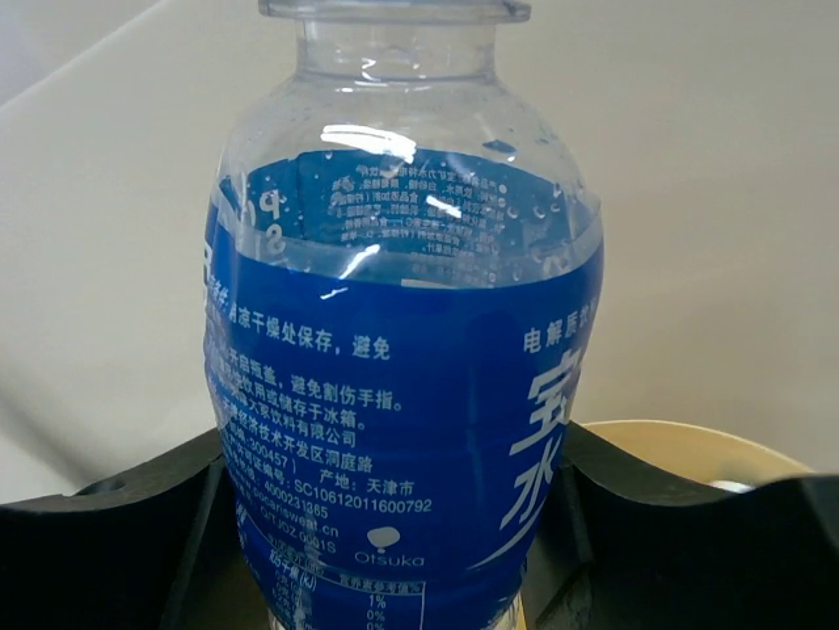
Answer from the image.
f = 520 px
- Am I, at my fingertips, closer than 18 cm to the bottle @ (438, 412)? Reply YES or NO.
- YES.
